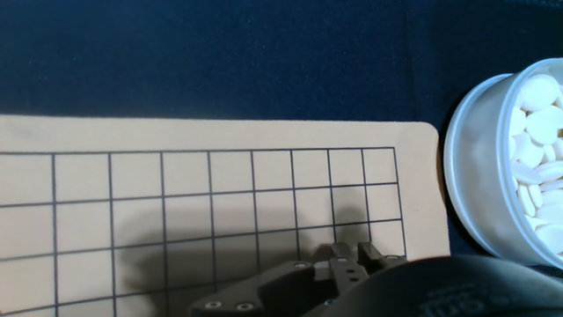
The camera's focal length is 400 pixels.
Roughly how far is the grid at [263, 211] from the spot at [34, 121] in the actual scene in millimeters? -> 118 mm.
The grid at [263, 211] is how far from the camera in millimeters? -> 218 mm.
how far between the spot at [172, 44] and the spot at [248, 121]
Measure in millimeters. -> 57 mm.
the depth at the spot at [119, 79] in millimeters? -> 200 mm.
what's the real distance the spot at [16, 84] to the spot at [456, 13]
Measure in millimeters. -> 277 mm.
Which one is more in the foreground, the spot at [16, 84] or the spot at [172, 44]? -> The spot at [16, 84].
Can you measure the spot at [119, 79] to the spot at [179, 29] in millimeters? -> 42 mm.
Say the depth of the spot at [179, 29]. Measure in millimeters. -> 214 mm.
